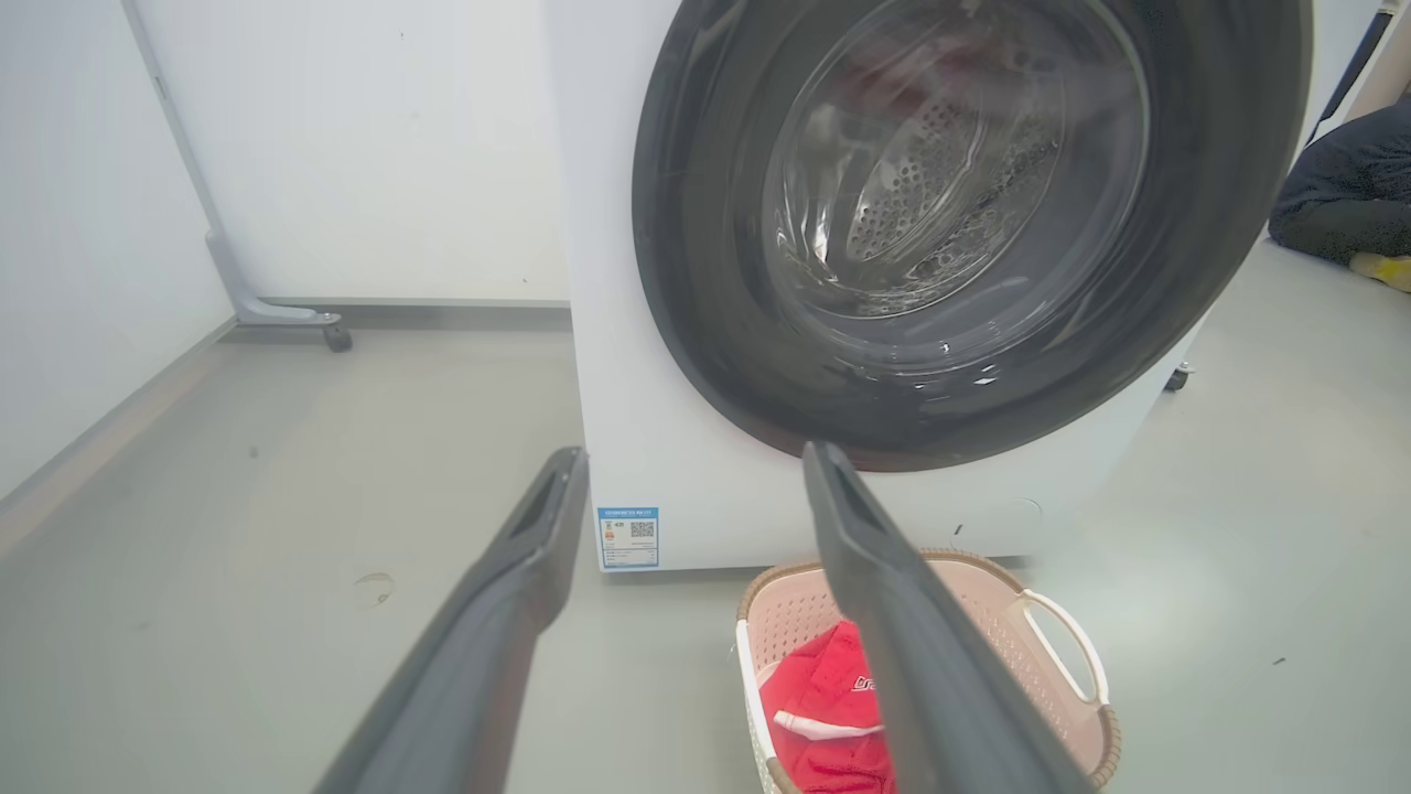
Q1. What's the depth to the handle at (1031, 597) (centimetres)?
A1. Approximately 51.4 cm

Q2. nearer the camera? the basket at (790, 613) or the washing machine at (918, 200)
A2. The washing machine

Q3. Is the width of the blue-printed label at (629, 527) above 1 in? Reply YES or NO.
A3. YES

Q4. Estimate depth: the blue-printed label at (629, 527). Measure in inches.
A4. Approximately 24.3 in

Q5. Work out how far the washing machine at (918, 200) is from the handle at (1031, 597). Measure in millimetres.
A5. Approximately 384 mm

